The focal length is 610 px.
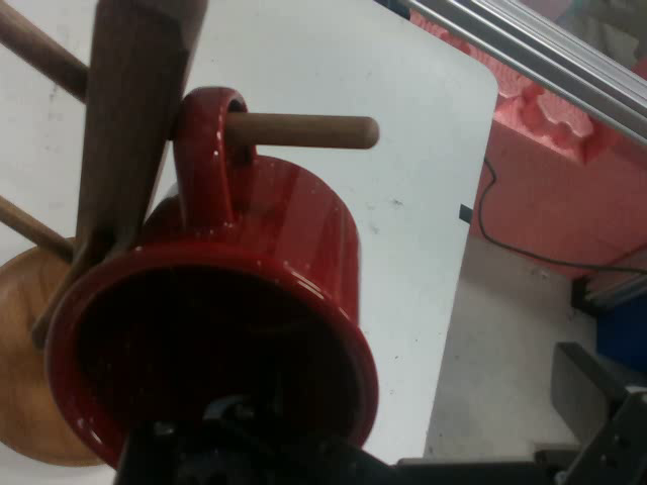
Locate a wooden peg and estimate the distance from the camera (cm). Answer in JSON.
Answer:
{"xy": [312, 130], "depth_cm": 16.9}

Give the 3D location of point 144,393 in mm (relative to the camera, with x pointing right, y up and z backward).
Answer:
(-63, -54, -217)

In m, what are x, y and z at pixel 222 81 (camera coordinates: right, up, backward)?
(-0.091, 0.145, -0.553)

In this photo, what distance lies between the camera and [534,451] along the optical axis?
1182 millimetres

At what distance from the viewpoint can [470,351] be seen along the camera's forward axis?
122.5 centimetres

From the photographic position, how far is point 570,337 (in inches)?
52.49

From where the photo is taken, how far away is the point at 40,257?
1.358 ft

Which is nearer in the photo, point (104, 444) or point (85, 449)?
point (104, 444)

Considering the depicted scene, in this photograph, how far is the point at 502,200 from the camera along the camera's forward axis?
4.020 feet

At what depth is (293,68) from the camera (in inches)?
23.31

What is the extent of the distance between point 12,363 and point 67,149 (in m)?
0.17

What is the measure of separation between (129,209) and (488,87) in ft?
1.84

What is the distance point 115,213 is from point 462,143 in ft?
1.57

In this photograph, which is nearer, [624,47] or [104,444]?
[104,444]

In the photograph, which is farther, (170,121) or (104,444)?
(104,444)

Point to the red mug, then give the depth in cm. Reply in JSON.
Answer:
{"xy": [264, 263], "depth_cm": 15.8}

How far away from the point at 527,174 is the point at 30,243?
93.6cm

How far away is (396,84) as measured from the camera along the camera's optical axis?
63.6 centimetres

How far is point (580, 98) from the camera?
937mm
